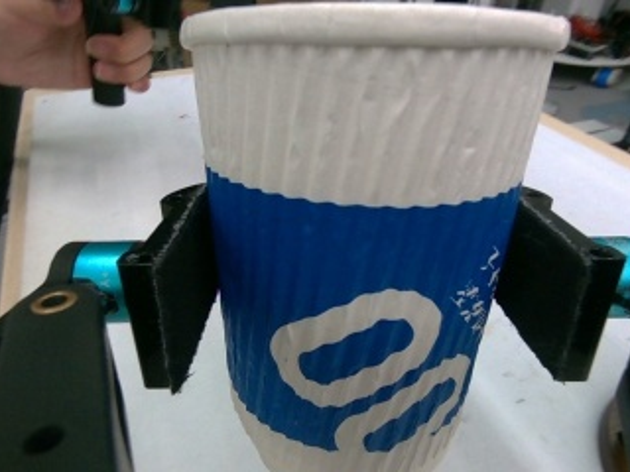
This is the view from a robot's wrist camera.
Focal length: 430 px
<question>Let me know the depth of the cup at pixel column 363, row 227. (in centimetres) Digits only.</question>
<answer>6.6</answer>
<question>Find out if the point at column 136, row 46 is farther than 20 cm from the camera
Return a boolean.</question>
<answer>true</answer>
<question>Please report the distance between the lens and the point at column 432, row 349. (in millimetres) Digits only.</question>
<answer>79</answer>
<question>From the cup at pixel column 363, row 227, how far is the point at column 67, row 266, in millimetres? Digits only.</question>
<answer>57</answer>
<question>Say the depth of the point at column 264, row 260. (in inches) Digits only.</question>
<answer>3.0</answer>
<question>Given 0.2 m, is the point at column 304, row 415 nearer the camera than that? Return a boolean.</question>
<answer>true</answer>
